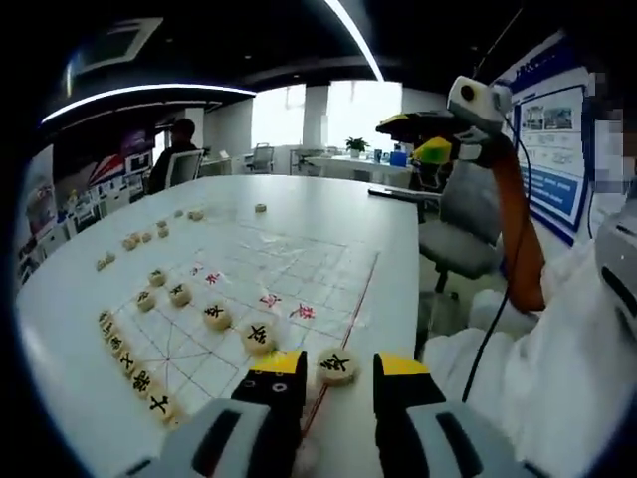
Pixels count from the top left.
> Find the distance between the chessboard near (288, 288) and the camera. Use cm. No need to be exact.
21 cm
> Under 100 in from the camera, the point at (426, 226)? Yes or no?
yes
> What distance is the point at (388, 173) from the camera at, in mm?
1944 mm
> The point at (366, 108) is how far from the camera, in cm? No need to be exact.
367 cm
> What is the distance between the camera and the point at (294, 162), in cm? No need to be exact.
432 cm
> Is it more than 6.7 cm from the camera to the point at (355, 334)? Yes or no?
yes
